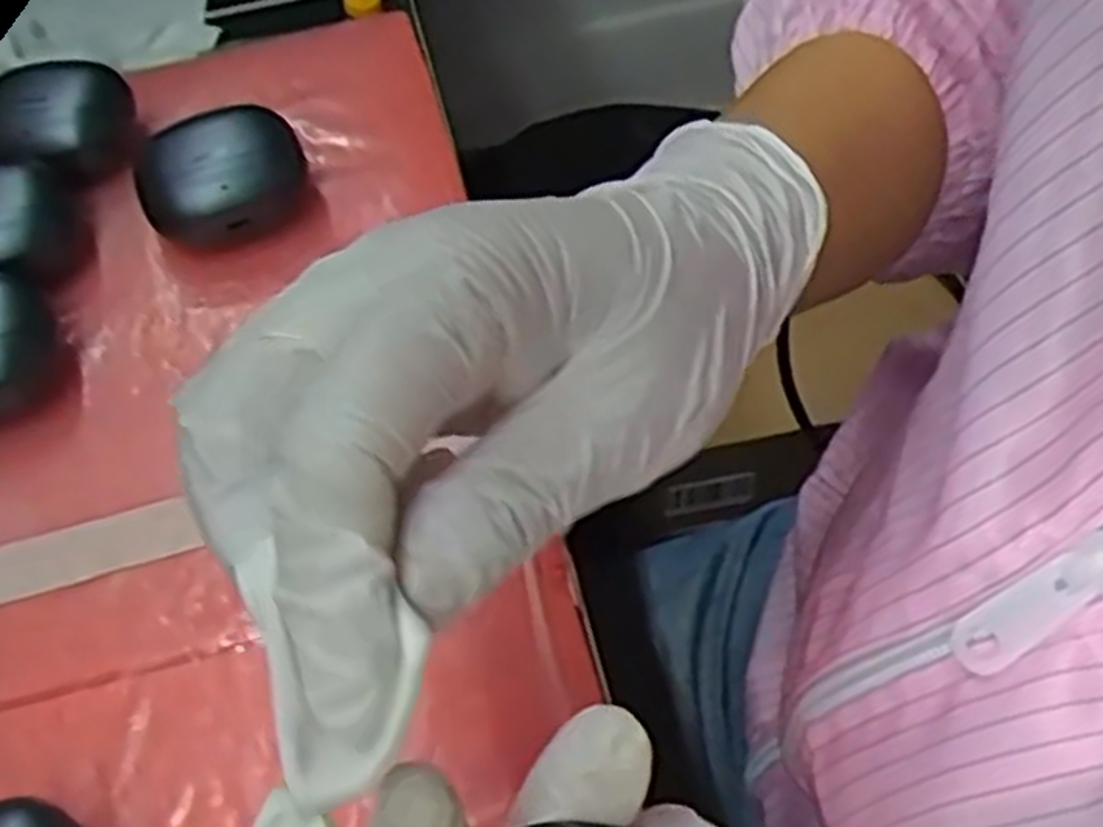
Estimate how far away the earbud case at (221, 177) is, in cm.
37.5
